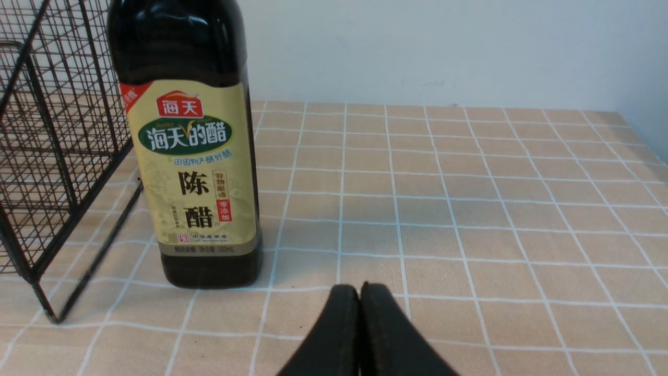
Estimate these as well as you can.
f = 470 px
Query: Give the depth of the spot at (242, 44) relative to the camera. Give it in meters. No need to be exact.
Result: Somewhere near 0.25 m.
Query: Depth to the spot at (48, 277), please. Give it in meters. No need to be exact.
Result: Depth: 0.33 m.
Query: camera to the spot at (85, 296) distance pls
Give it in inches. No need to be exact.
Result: Maybe 13 in.
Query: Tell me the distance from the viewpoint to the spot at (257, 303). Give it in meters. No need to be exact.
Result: 0.32 m.
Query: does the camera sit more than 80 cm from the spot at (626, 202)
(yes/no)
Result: No.
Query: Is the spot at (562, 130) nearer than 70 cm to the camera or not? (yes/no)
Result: Yes.
